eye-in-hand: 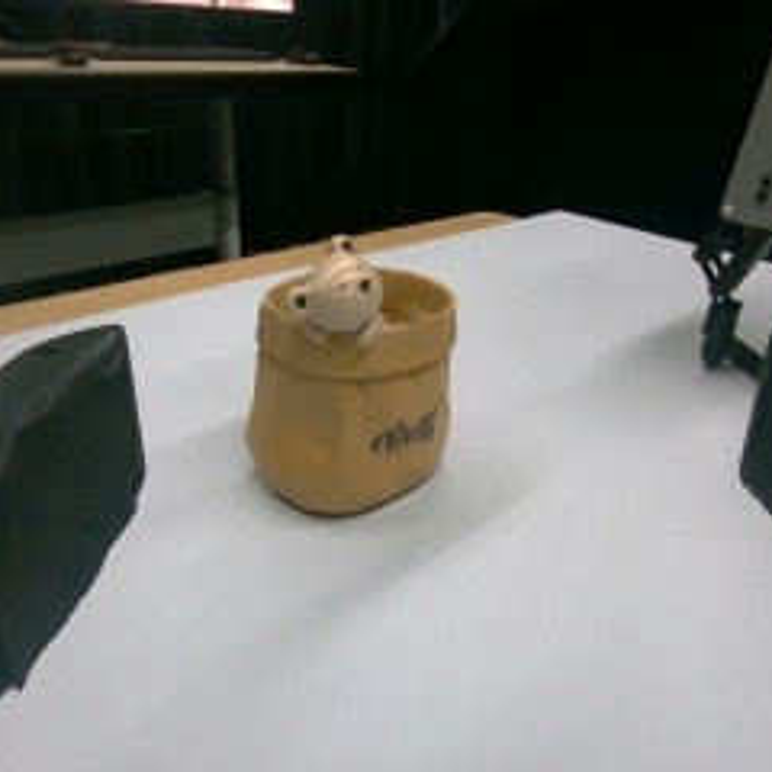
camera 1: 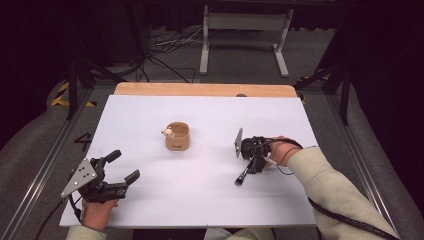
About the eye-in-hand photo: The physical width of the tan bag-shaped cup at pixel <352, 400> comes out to 3.0 inches.
